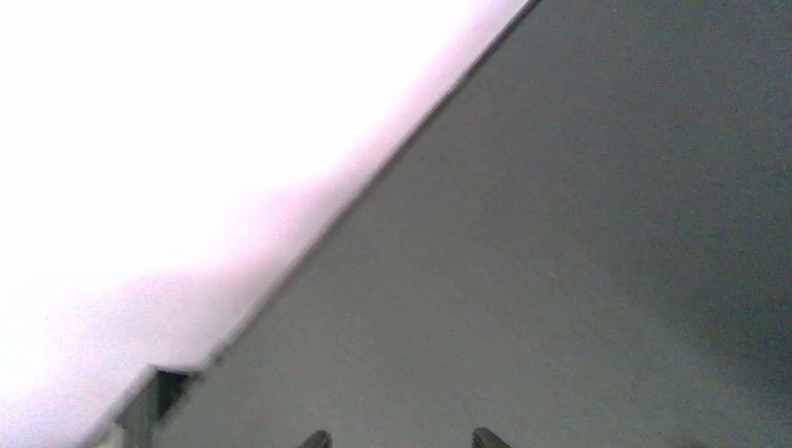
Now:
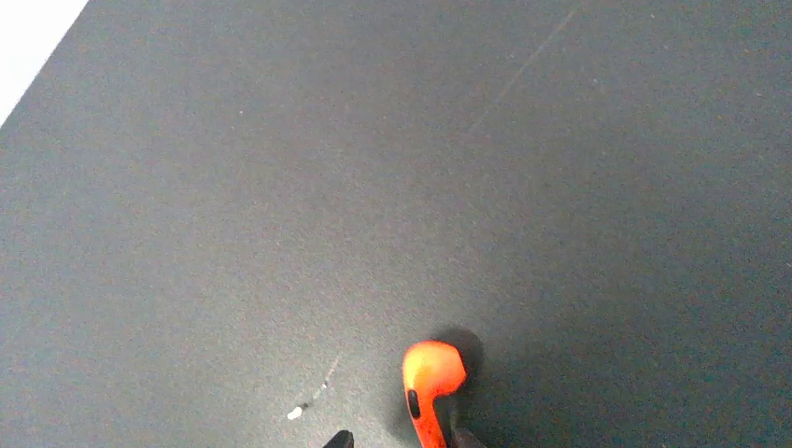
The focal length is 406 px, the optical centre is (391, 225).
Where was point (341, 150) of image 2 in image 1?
[656, 325]
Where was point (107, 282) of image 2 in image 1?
[421, 392]
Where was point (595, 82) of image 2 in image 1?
out of view
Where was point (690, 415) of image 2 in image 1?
out of view
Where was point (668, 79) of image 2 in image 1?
out of view
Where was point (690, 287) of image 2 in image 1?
out of view
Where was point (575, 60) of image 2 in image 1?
out of view
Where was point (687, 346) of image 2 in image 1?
out of view
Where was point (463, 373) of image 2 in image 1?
out of view
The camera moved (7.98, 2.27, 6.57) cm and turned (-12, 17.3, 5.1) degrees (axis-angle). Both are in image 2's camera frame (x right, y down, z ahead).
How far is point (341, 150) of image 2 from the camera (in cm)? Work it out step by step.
Same point in image 1: (656, 325)
Lens distortion: small
With the camera's turn undone = (656, 325) rotated by (12, -17.3, -5.1) degrees = (505, 215)
Disparity in x = 505 − 341 = 164 px
Pixels from centre = 505 − 391 = 114 px
Depth = (focal length × move right − pixels from centre × move ahead) ÷ disparity = (406 × 7.98 − 114 × 6.57) ÷ 164 = (3239.88 − 748.98) ÷ 164 = 2490.9 ÷ 164 = 15.2 cm
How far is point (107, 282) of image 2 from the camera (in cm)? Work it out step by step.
Same point in image 1: (421, 392)
Lens distortion: small
With the camera's turn undone = (421, 392) rotated by (12, -17.3, -5.1) degrees = (309, 303)
Disparity in x = 309 − 107 = 202 px
Pixels from centre = 309 − 391 = -82 px
Depth = (focal length × move right − pixels from centre × move ahead) ÷ disparity = (406 × 7.98 − (-82) × 6.57) ÷ 202 = (3239.88 − (-538.74)) ÷ 202 = 3778.62 ÷ 202 = 18.7 cm
